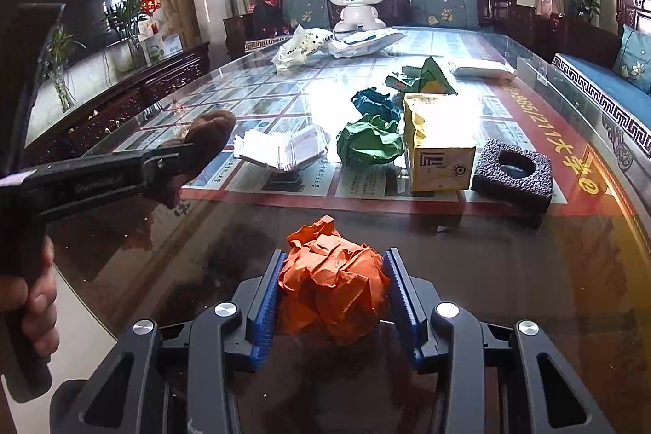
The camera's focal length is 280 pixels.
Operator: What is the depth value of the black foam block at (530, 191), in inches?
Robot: It's 6.7in away.
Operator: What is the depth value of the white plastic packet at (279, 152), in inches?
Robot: It's 9.7in away.
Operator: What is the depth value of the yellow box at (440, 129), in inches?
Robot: It's 8.2in away.
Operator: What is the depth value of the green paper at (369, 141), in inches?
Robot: It's 9.2in away.
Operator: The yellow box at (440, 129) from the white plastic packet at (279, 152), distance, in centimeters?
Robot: Close to 13.8cm.
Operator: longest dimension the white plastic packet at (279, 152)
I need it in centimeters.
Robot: Somewhere around 7.9cm.
